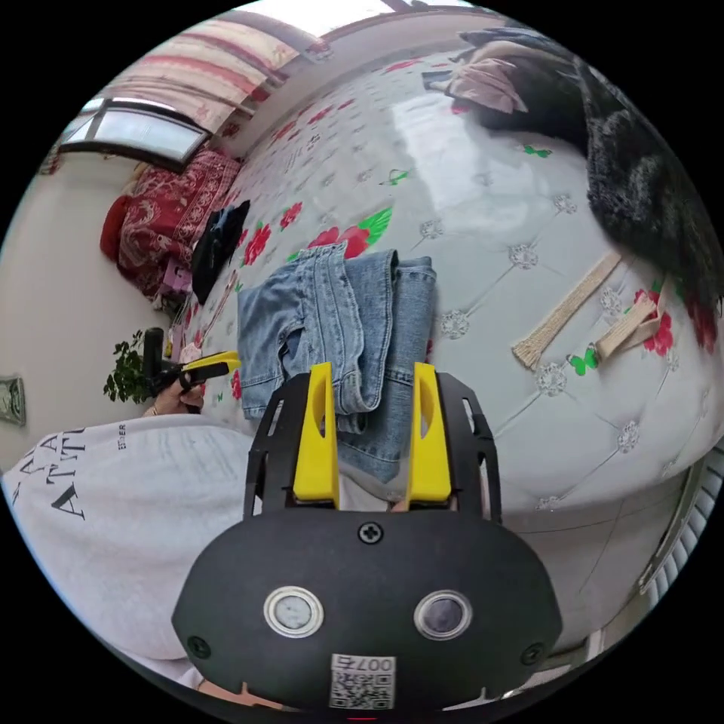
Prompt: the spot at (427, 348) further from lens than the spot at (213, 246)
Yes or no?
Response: no

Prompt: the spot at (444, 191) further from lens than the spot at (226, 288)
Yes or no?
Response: no

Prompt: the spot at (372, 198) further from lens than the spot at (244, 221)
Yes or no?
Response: no

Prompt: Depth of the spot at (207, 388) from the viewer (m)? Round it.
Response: 0.63

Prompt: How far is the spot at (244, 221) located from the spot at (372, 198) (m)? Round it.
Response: 0.66

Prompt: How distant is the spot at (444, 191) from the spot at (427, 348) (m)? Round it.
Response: 0.24

